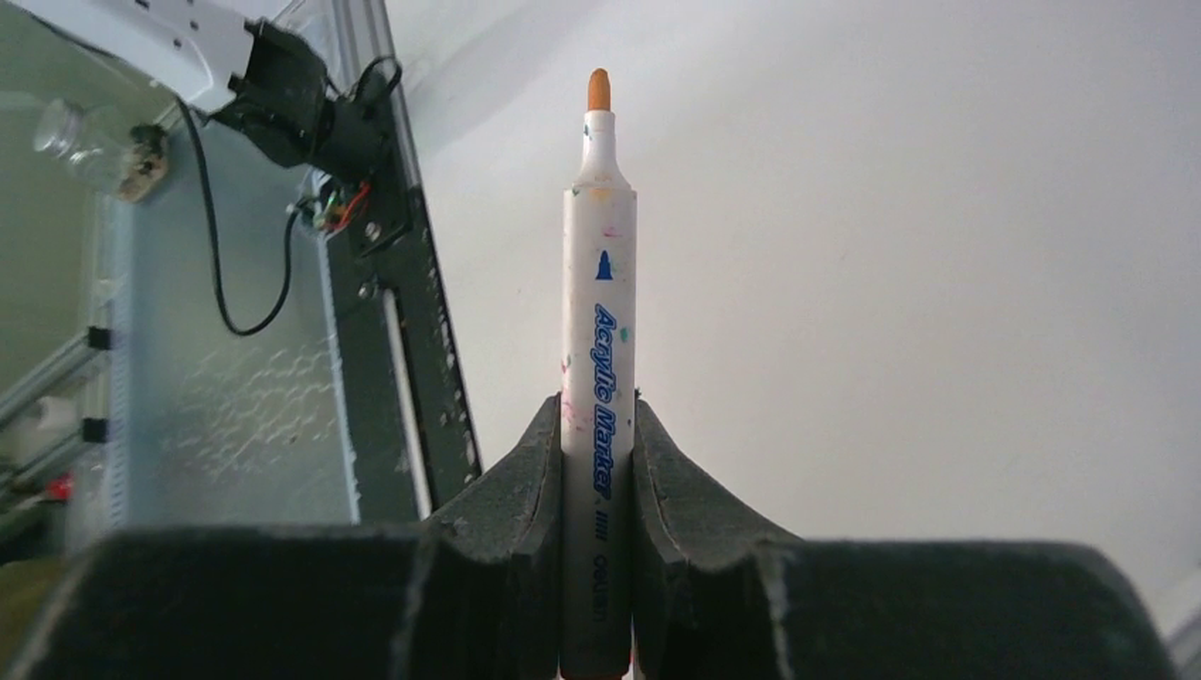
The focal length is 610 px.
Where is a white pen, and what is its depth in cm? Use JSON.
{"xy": [598, 199], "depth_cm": 10.3}
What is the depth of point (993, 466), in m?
0.30
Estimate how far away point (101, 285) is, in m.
0.80
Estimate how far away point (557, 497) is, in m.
0.09
